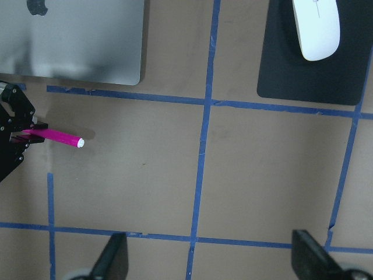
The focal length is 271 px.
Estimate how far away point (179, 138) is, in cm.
43.5
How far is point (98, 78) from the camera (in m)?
0.408
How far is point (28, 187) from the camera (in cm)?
45.2
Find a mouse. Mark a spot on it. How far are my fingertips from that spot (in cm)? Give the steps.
Where the fingertips would meet: pixel (207, 237), depth ≈ 16.0 cm
Mouse: pixel (316, 26), depth ≈ 37.8 cm
Forward = object depth - fingertip depth = 37.8 - 16.0 = 21.8 cm
Right of the fingertips ≈ 16.8 cm
Down from the fingertips ≈ -21.6 cm
Straight-line distance = sqrt(forward^2 + right^2 + down^2) = sqrt(21.8^2 + 16.8^2 + (-21.6)^2) = 35.0 cm
